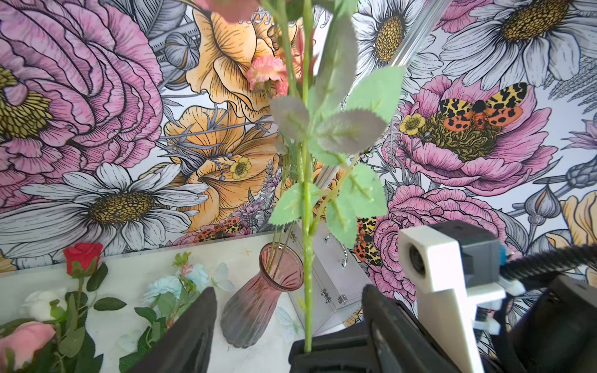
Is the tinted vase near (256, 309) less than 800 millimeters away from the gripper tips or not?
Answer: Yes.
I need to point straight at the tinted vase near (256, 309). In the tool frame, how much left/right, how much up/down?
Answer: 72 millimeters to the left, 316 millimeters down.
